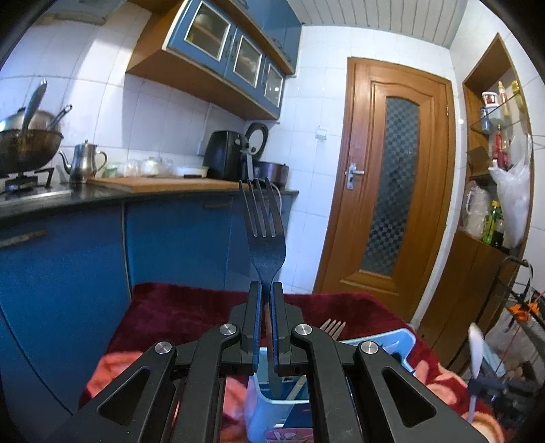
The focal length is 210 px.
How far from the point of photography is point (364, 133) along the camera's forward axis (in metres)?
1.21

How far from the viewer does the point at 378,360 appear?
0.185 feet

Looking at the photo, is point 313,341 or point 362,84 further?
point 362,84

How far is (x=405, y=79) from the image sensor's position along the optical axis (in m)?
0.97

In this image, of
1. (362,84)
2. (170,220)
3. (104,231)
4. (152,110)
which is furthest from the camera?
(362,84)

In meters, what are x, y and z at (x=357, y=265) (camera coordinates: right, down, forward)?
(0.636, 0.233, 1.394)

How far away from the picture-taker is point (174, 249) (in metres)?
0.59

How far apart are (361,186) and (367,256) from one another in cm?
49.1

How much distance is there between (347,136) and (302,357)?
1.49m

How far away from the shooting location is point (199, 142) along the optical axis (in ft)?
3.90

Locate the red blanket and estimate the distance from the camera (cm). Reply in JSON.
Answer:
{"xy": [177, 307], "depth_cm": 35.5}

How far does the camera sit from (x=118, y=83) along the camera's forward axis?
0.58 metres

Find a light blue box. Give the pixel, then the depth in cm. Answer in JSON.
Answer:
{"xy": [273, 414], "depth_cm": 11.8}

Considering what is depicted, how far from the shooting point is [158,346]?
6.5cm

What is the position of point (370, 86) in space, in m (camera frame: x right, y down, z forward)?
(0.735, -1.050, 1.103)

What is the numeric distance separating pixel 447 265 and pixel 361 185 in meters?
0.82

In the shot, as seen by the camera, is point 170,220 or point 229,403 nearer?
point 229,403

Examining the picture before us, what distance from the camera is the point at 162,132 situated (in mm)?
923

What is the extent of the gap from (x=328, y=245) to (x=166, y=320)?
51.17 inches

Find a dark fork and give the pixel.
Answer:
(264, 235)
